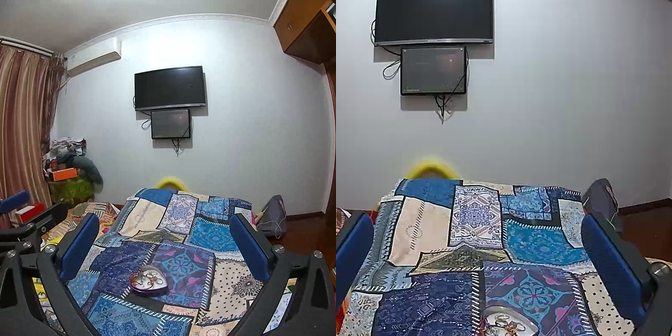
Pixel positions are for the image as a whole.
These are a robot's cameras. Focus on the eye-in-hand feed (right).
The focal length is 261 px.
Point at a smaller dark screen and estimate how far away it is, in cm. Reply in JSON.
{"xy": [433, 71], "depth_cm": 149.5}
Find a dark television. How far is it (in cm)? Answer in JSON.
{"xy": [433, 11], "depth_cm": 143.0}
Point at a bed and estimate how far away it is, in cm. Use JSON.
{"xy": [434, 241], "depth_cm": 73.7}
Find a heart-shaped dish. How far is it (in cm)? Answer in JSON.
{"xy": [507, 332], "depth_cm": 33.1}
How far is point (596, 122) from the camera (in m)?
1.73
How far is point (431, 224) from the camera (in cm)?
79.8
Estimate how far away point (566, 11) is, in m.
1.57
